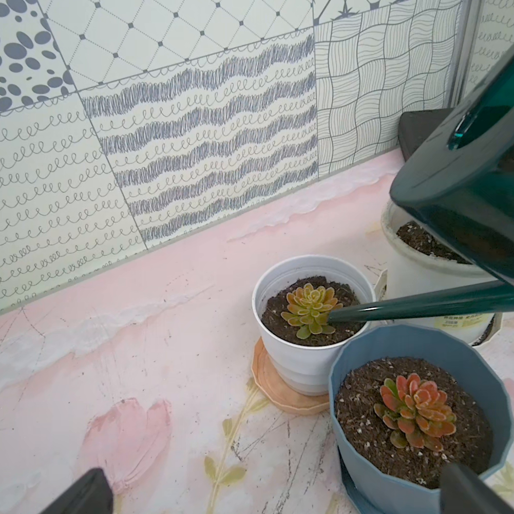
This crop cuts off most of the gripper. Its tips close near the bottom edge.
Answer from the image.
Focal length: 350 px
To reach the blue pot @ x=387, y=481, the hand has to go right.
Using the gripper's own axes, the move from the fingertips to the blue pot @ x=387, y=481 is 77 millimeters to the right, 130 millimeters down and 95 millimeters forward.
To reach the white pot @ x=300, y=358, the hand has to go right.
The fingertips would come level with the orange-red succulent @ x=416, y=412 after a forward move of 146 millimeters.
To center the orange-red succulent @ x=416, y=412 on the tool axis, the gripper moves 114 millimeters to the right and 121 millimeters down.
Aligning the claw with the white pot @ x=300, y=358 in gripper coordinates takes 23 millimeters to the right and 116 millimeters down.
